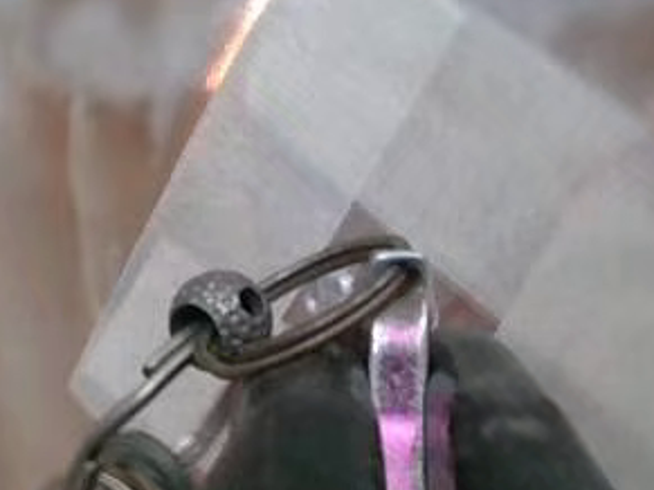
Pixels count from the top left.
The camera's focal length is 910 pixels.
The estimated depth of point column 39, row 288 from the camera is 0.19 m.
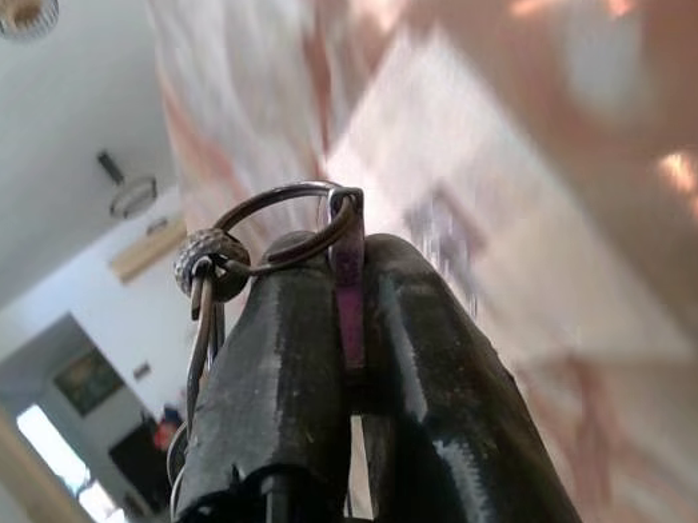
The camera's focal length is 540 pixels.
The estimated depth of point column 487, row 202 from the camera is 0.12 m.
